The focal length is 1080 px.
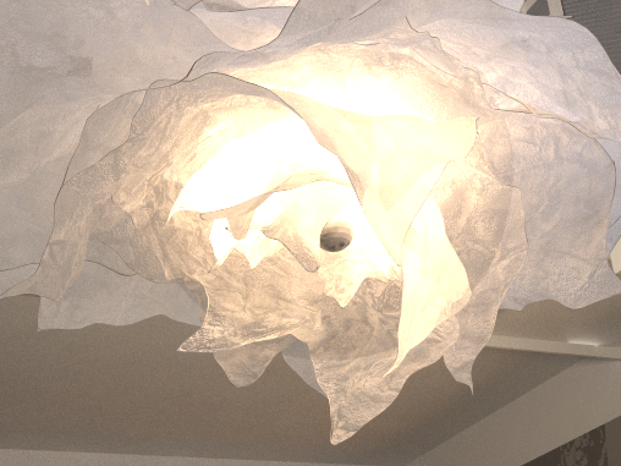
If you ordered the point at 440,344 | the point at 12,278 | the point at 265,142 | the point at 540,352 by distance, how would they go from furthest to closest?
the point at 540,352, the point at 12,278, the point at 440,344, the point at 265,142

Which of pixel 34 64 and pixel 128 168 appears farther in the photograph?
pixel 128 168

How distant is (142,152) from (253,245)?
30 centimetres

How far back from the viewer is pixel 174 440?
18.4 feet

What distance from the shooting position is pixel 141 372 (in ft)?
15.5

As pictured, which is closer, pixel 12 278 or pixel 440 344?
pixel 440 344

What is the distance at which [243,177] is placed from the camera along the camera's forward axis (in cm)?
136

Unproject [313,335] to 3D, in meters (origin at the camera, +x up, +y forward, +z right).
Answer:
(-0.15, 1.57, 0.00)

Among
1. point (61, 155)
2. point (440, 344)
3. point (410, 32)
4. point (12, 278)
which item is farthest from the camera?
point (12, 278)

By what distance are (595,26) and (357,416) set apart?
253 cm

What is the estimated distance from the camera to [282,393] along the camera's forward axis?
200 inches

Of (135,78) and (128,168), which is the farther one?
(128,168)

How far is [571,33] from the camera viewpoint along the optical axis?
1195 mm

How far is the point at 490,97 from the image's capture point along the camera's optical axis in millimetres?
1404

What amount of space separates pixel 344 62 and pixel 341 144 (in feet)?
0.51

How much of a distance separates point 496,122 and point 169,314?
0.68 meters

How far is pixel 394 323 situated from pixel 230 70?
0.54 meters

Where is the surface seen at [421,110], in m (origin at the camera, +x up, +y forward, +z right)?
(0.15, 1.37, 0.14)

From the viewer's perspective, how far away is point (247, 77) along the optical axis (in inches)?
54.0

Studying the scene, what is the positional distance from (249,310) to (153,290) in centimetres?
32

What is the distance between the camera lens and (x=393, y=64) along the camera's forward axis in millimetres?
1320

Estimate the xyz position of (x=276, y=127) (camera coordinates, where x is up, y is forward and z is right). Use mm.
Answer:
(128, 1330, -41)

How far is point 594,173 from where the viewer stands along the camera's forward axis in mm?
1528
